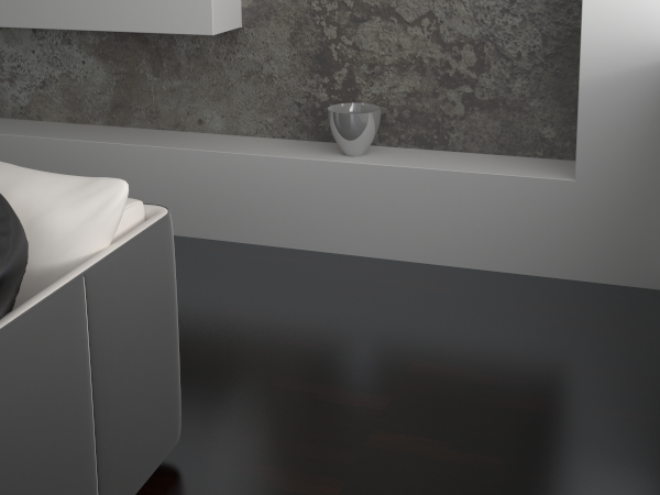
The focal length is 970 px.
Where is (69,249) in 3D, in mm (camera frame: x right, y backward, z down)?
(-560, -2118, 1)

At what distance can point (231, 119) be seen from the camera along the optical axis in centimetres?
425

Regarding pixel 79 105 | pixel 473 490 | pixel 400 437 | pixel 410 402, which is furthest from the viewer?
pixel 79 105

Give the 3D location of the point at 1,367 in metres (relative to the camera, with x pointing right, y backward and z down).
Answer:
(-0.58, -1.77, 0.21)

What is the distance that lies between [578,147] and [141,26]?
5.97 ft

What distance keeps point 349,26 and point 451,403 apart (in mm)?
1742

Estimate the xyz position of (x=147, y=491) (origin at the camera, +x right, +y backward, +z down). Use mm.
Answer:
(-440, -2475, 580)

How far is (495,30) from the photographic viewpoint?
3734 mm

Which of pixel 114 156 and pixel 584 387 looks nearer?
pixel 584 387

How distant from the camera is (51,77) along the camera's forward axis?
448 cm

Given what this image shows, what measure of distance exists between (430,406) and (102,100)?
7.74 feet

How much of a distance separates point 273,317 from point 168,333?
1004 mm

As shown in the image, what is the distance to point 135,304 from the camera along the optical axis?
7.33ft

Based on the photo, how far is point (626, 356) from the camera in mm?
3098

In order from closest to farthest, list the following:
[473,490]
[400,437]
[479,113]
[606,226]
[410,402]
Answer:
[473,490]
[400,437]
[410,402]
[606,226]
[479,113]

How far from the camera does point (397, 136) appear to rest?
13.2ft

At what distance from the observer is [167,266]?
7.79ft

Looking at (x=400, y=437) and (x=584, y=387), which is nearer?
(x=400, y=437)

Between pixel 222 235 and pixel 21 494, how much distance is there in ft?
7.53

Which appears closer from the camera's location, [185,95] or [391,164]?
[391,164]

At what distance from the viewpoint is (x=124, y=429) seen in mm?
2258

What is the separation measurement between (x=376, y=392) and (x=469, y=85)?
4.83 ft

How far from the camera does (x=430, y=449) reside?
2.63 m
